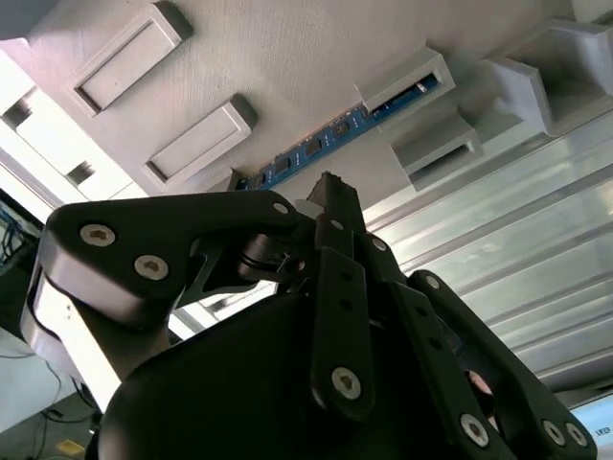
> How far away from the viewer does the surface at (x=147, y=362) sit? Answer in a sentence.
The surface at (x=147, y=362) is at a depth of 64 mm.
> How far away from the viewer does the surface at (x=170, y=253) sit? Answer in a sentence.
The surface at (x=170, y=253) is at a depth of 83 mm.
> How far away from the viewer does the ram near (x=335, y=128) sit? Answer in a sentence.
The ram near (x=335, y=128) is at a depth of 176 mm.
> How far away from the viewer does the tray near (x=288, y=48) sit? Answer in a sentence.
The tray near (x=288, y=48) is at a depth of 168 mm.
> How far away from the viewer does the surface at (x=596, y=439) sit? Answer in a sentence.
The surface at (x=596, y=439) is at a depth of 280 mm.
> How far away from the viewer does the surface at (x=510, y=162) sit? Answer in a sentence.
The surface at (x=510, y=162) is at a depth of 203 mm.
